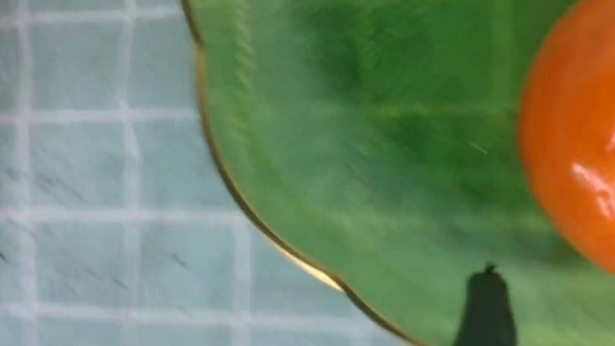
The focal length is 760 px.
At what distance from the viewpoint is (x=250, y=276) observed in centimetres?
29.4

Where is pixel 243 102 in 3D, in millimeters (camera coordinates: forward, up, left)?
(258, 24, 21)

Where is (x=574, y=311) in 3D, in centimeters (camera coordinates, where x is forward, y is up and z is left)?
(22.8, -4.3, -8.2)

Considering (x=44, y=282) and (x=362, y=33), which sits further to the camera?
(x=44, y=282)

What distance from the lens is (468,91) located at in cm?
25.2

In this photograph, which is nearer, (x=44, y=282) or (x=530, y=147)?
(x=530, y=147)

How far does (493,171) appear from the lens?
0.250 meters

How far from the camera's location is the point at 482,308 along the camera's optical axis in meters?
0.103

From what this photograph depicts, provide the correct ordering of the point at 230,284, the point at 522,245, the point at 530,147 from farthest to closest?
the point at 230,284, the point at 522,245, the point at 530,147

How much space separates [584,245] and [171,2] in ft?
0.613

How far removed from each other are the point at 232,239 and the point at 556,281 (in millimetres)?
124

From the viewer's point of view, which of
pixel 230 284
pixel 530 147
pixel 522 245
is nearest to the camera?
pixel 530 147

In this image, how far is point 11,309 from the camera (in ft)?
1.125

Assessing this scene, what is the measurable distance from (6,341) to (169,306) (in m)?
0.082

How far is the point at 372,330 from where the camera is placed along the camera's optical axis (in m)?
0.276

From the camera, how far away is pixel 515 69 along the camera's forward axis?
24.5 cm

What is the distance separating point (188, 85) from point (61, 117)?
61 mm

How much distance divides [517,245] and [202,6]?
0.130 metres

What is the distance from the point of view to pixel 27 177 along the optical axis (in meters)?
0.335

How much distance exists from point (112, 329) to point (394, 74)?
0.514 ft

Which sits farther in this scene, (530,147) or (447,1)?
(447,1)

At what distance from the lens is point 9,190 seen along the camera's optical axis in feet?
1.112

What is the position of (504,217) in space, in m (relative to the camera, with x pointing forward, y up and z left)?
(0.247, -0.015, -0.065)
